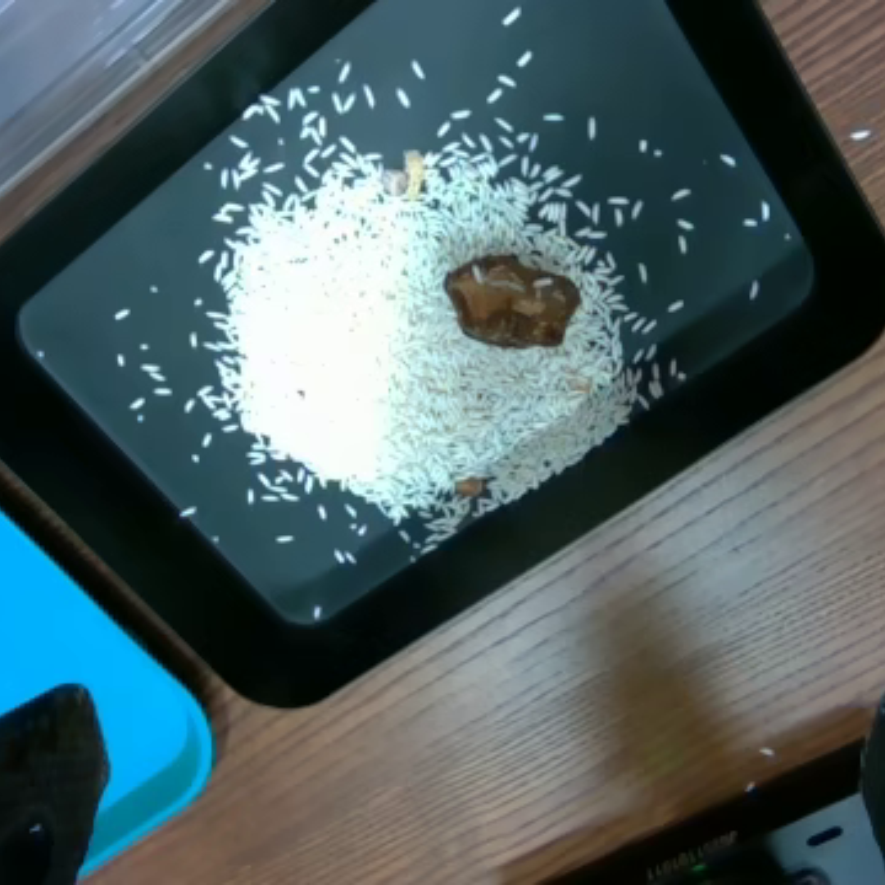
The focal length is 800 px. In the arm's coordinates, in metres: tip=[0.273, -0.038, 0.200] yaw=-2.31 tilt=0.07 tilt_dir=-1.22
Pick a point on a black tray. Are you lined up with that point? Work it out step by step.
Black tray: pixel (293, 623)
Where the gripper would land: (465, 332)
Offset right in the picture ≈ -0.072 m
Offset up in the picture ≈ -0.123 m
Picture right, in the arm's axes = (cos(yaw), sin(yaw)) = (cos(-2.31), sin(-2.31)) = (-0.674, -0.739)
Picture up, in the arm's axes = (-sin(yaw), cos(yaw)) = (0.739, -0.674)
Move = offset right * picture right + offset up * picture up = -0.072 * (-0.674, -0.739) + (-0.123) * (0.739, -0.674) = (-0.042, 0.136) m
Target = tip + move = (0.273, -0.038) + (-0.042, 0.136) = (0.231, 0.098) m
Length of the move = sqrt((-0.042)^2 + 0.136^2) = 0.142 m
Lined up (within 0.02 m)? 0.142 >= 0.02, so no
